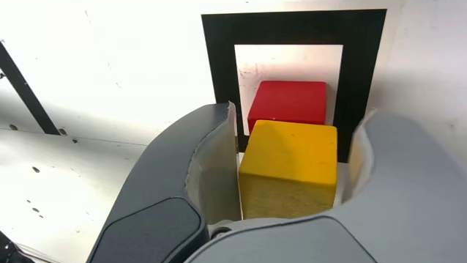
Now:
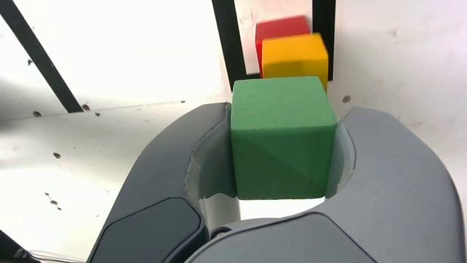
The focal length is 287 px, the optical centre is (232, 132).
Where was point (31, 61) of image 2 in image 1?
[3, 75]
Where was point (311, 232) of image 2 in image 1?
on the gripper
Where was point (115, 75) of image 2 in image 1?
[92, 106]
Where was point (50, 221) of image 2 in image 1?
[32, 224]
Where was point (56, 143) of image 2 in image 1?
[35, 159]
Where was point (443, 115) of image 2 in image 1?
out of view
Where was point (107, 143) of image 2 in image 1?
[85, 170]
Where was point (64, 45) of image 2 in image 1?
[37, 65]
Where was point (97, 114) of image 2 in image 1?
[75, 141]
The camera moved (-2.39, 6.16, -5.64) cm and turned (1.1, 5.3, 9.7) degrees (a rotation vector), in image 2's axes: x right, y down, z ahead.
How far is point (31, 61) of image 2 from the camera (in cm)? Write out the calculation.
Match in image 1: (3, 75)
Lens distortion: small
Corrected for the turn = (3, 75) rotated by (-1.1, -5.3, -9.7) degrees = (-50, 121)
Disparity in x = -50 − 31 = -81 px
Pixels from centre = -50 − 232 = -282 px
Depth = (focal length × move right − pixels from centre × move ahead) ÷ disparity = (287 × (-2.39) − (-282) × (-5.64)) ÷ (-81) = (-685.93 − 1590.48) ÷ (-81) = -2276.41 ÷ (-81) = 28.1 cm
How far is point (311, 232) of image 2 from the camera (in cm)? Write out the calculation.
Match in image 1: it moves with the camera, so can't triangulate
Depth ≈ 5.9 cm
